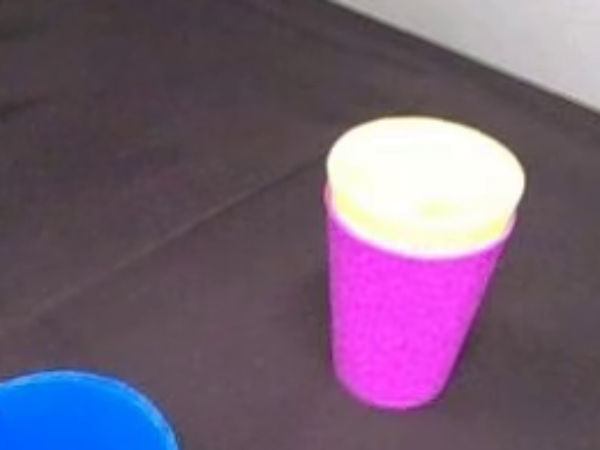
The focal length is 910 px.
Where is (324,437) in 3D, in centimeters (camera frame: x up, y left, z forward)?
(-7.7, -0.8, 33.5)

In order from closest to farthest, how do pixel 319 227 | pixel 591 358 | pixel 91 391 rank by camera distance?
pixel 91 391 → pixel 591 358 → pixel 319 227

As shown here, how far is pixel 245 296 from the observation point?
0.393m

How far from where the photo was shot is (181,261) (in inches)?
16.07

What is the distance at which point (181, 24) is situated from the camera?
604 millimetres

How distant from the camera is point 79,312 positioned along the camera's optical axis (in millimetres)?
377

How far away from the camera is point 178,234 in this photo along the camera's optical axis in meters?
0.424

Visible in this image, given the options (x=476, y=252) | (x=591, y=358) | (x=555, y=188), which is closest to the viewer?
(x=476, y=252)

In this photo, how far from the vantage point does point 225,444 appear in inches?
12.92

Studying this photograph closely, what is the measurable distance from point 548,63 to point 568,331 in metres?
0.513

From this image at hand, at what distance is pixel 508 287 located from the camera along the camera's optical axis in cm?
40.9

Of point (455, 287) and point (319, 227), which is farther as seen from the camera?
point (319, 227)

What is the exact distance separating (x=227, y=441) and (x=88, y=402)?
9.7 cm

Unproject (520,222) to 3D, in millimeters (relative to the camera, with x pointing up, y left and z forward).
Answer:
(1, -104, 450)

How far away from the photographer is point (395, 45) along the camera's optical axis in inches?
23.42

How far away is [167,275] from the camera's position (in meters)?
0.400

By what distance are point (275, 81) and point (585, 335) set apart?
245 mm

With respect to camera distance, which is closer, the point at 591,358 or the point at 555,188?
the point at 591,358

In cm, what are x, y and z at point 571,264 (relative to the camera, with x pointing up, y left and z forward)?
(-1.8, -12.1, 42.6)

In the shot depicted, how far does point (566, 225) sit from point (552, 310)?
2.54 inches

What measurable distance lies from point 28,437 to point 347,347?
0.130 meters

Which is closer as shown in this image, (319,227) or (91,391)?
(91,391)

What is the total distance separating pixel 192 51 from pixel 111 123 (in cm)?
9.9
